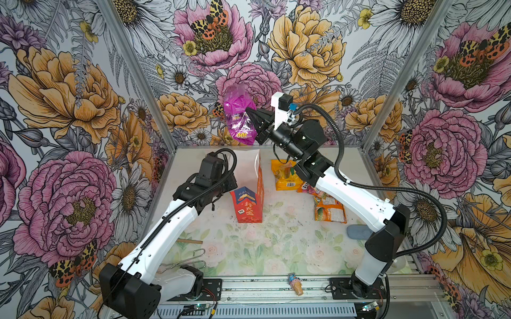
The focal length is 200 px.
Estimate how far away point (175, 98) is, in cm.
102.6
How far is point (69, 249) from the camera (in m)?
0.60
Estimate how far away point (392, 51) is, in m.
0.86
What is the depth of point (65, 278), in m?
0.58
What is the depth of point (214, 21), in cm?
78.2
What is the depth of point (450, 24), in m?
0.72
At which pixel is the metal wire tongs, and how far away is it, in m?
(179, 263), 0.814 m
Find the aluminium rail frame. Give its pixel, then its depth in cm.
(305, 297), 74.8 cm
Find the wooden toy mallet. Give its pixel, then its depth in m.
(179, 240), 0.874 m
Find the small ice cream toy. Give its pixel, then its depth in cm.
(296, 283), 74.4 cm
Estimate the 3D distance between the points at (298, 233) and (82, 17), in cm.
109.2
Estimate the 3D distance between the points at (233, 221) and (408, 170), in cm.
83.9
